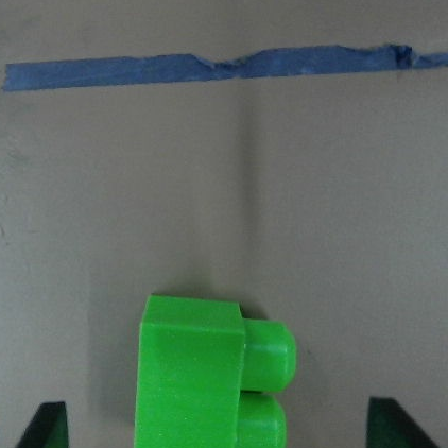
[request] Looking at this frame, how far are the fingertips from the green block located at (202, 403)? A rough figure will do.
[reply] Approximately 2 cm.
